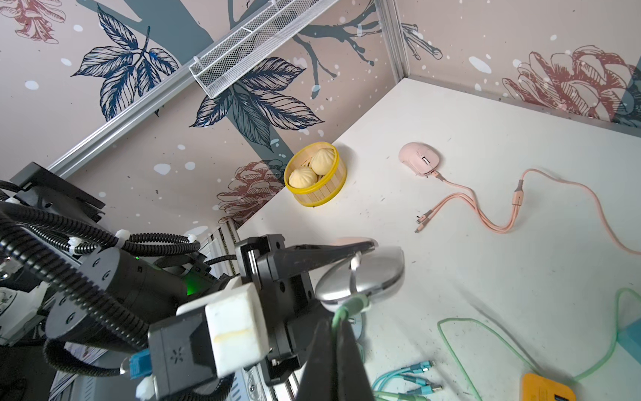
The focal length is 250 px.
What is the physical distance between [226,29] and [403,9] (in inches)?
19.16

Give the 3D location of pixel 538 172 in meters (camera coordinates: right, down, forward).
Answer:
(0.411, -0.049, 0.451)

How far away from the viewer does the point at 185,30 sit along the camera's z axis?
0.55 m

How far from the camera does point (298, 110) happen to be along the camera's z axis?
75.4cm

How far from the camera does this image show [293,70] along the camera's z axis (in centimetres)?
69.2

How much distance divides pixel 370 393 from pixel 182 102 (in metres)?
0.69

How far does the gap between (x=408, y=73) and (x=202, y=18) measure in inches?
24.81

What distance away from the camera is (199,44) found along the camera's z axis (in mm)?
569

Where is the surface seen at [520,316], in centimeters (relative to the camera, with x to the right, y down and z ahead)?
(29.3, 15.6, 36.0)

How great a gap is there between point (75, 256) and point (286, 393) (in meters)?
0.37

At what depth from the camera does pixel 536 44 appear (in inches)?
19.04

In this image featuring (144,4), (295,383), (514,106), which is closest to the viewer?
(295,383)

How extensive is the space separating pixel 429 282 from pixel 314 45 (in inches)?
24.55

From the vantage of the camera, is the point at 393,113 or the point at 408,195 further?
the point at 393,113

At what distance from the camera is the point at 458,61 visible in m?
0.66

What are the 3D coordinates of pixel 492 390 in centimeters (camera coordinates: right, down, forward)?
(23.1, 23.6, 33.6)

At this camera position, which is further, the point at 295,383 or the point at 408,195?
the point at 408,195

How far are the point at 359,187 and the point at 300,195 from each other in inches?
5.88

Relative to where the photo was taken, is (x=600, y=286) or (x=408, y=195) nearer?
(x=600, y=286)

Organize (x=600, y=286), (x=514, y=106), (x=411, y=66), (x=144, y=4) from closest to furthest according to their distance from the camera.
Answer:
(x=600, y=286)
(x=144, y=4)
(x=514, y=106)
(x=411, y=66)

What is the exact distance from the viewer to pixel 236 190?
783 millimetres

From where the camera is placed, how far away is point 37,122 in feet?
1.69

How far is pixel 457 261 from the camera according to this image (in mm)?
439
